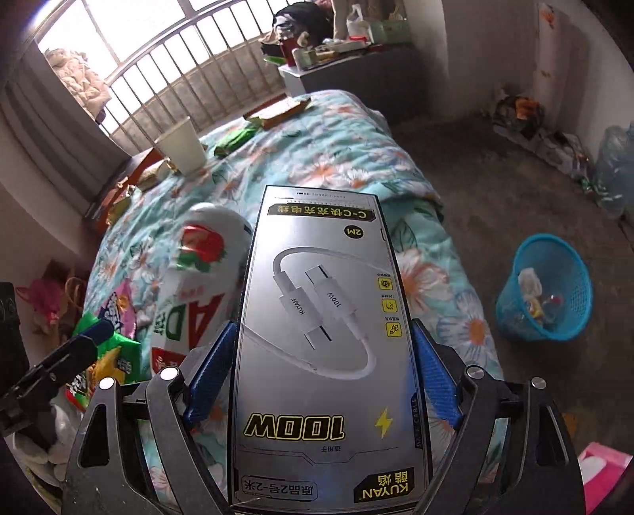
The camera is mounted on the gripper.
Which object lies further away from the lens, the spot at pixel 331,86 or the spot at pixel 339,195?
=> The spot at pixel 331,86
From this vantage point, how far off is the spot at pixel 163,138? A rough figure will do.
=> 270mm
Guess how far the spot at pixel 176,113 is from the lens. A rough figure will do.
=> 1668mm
